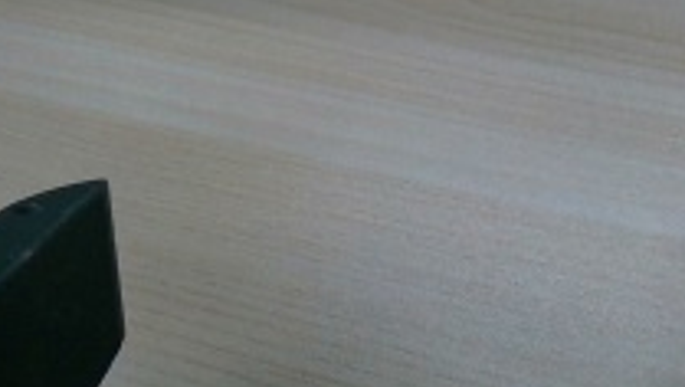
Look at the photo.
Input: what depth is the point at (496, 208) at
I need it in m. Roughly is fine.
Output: 0.18m
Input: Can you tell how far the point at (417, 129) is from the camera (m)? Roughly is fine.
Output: 0.19m
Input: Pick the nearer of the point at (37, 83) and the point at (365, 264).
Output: the point at (365, 264)
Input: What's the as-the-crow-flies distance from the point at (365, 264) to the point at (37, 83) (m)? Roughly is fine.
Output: 0.13m
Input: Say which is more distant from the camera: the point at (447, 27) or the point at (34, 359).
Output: the point at (447, 27)
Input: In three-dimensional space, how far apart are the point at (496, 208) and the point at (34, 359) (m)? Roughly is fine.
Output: 0.12m
